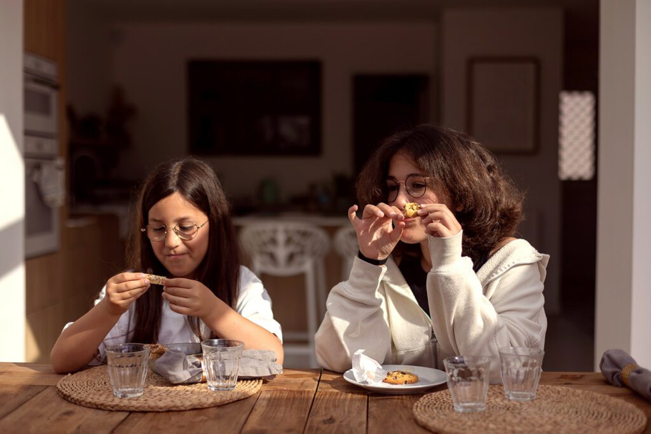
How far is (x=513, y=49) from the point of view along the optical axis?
6289mm

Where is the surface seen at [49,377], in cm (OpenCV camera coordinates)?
(-59, 35, 155)

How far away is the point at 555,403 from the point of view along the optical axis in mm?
1304

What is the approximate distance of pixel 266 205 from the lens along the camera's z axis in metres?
6.20

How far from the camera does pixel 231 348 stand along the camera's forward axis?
1.33m

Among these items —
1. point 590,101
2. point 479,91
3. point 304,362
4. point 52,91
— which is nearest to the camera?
point 52,91

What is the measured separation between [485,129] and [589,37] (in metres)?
1.84

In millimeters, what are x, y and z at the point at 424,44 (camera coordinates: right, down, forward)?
(958, -1665, 6945)

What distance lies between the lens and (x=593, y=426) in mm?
1169

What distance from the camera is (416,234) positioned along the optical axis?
5.35 ft

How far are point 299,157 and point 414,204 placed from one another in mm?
5577

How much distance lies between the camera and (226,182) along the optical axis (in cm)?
714

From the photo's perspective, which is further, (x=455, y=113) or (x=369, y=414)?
(x=455, y=113)

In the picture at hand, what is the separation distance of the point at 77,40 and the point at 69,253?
2.58 meters

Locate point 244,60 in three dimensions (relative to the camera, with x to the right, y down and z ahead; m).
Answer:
(-0.79, -1.52, 7.01)

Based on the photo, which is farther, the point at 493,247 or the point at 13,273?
the point at 13,273

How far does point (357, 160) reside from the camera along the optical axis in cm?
713

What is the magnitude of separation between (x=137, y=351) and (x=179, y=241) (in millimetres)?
490

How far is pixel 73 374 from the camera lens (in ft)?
5.02

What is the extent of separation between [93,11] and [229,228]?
207 inches

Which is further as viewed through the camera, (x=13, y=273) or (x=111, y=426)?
(x=13, y=273)

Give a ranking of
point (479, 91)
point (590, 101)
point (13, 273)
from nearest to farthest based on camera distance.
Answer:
point (13, 273) < point (479, 91) < point (590, 101)

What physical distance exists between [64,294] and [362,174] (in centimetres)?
298
